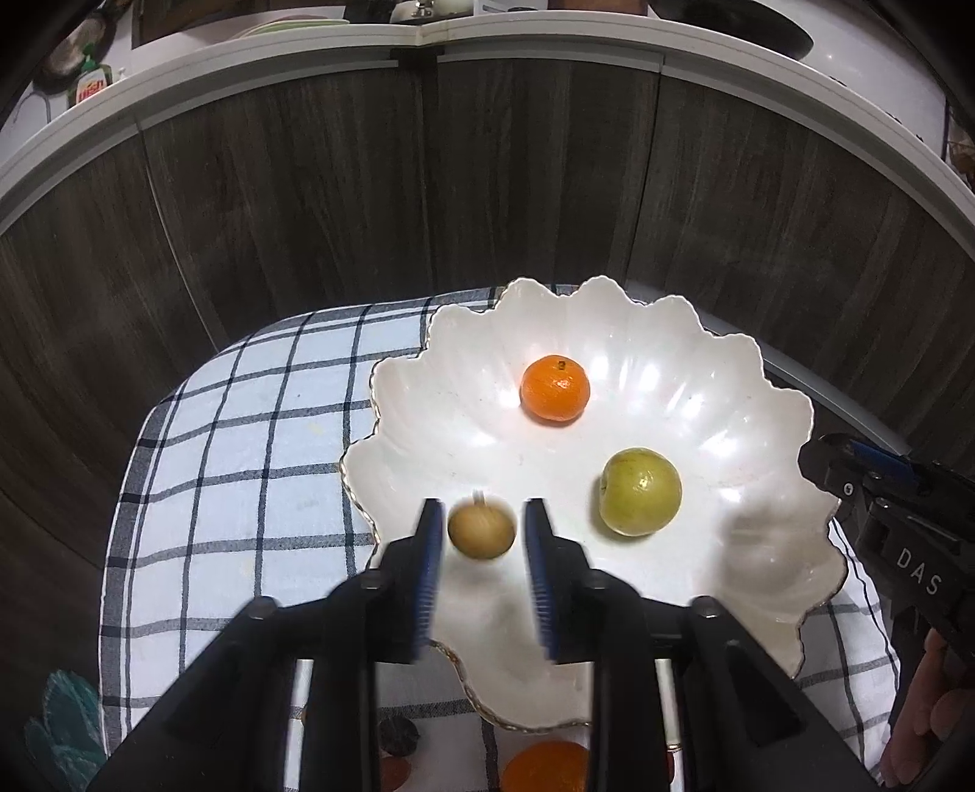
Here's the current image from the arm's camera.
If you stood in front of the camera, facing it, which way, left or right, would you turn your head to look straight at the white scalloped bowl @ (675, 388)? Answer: Left.
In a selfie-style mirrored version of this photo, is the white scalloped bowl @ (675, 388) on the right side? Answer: No.
